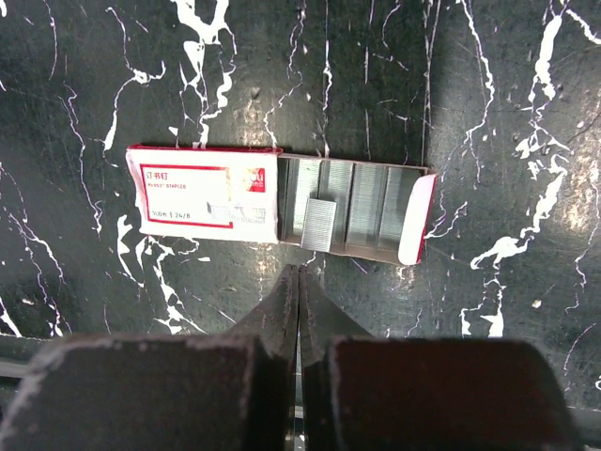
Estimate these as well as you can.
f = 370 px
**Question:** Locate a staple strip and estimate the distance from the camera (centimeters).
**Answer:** (320, 223), 15 centimetres

